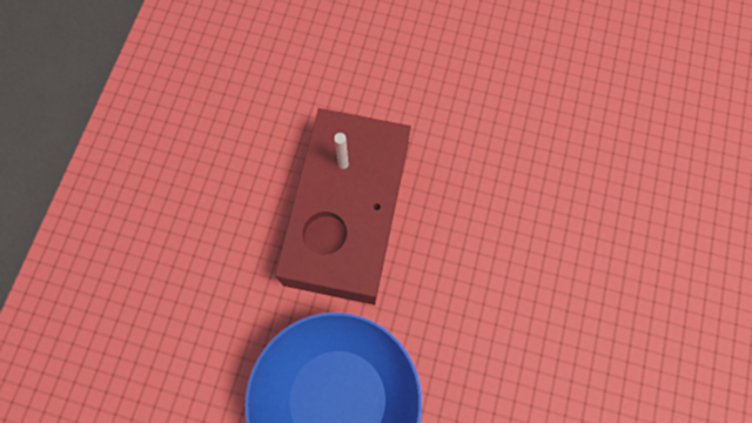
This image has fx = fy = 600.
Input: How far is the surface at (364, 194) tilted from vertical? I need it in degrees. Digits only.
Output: 90
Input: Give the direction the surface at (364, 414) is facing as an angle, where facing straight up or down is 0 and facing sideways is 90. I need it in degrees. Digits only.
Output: 0
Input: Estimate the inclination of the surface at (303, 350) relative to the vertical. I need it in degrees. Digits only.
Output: 35
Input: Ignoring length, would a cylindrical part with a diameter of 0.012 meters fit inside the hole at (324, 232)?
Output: Yes.
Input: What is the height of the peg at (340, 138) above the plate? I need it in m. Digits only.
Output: 0.036
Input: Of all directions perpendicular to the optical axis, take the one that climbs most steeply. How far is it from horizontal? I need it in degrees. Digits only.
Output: 17
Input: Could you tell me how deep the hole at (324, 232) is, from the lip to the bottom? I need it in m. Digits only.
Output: 0.010
